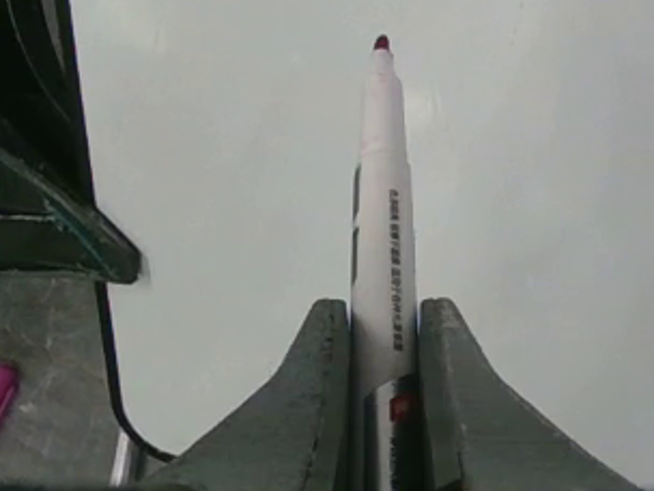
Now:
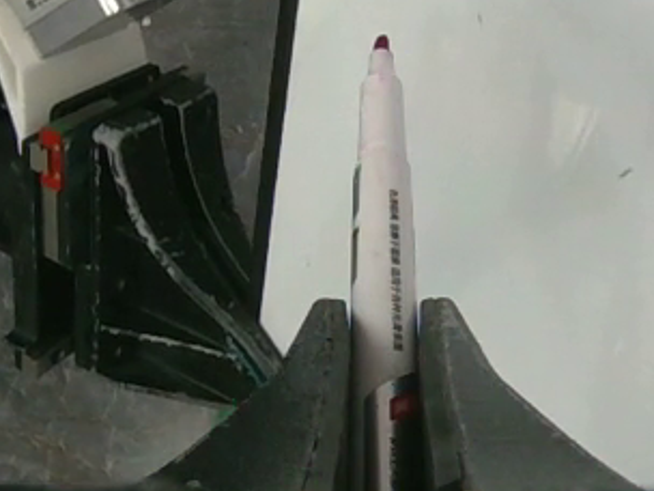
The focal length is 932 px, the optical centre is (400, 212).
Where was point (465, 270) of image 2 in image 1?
[281, 83]
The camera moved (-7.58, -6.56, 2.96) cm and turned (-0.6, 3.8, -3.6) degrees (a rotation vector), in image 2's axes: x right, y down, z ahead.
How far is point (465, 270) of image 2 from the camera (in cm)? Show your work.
Same point in image 1: (281, 83)
Lens distortion: small
With the camera's turn undone = (281, 83) rotated by (0.6, -3.8, 3.6) degrees = (226, 62)
Parallax in x = 226 - 465 = -239 px
Pixels from centre = 226 - 400 = -174 px
Depth = (focal length × move right - pixels from centre × move ahead) / parallax = (932 × (-7.58) - (-174) × 2.96) / (-239) = (-7064.56 - (-515.04)) / (-239) = -6549.52 / (-239) = 27.4 cm
